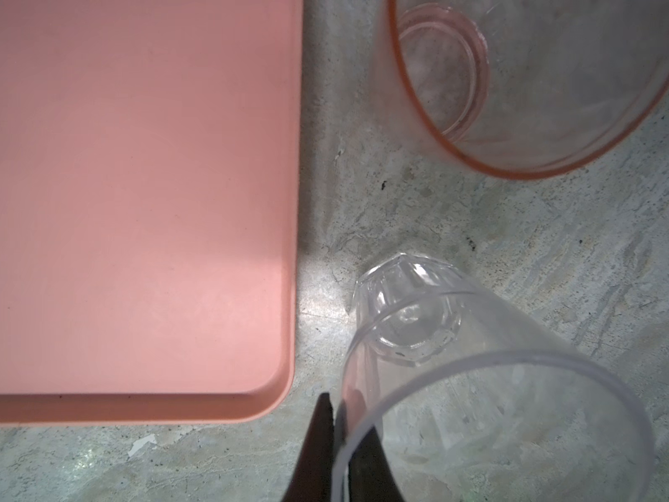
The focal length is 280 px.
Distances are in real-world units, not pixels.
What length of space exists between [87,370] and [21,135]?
116 millimetres

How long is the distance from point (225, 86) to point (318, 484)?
0.467 ft

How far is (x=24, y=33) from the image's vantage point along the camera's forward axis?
0.383ft

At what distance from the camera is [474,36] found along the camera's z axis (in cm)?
13.3

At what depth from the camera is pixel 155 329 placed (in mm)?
157

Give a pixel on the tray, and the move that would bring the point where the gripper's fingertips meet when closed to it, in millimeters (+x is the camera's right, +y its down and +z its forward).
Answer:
[101,174], offset (-111, -84, 38)

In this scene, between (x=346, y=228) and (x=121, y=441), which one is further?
(x=121, y=441)

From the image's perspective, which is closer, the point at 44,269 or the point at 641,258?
the point at 44,269

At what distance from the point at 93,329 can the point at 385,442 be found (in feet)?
0.597

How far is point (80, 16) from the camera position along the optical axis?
11.7 centimetres

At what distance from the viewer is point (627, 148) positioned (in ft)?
0.512

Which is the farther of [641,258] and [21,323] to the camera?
[641,258]

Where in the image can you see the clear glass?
(493, 368)

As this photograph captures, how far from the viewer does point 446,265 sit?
0.163 m

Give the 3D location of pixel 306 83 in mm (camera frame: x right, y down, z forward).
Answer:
(-13, -74, 133)

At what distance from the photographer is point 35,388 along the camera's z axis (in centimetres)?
15.9

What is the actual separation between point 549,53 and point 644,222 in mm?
114

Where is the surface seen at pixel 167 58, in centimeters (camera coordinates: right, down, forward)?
(-7.4, -7.9, 12.3)

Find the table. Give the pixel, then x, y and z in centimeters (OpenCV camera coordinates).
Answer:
(536, 260), at (12.1, 0.5, 16.9)

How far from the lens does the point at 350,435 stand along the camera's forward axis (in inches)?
2.95
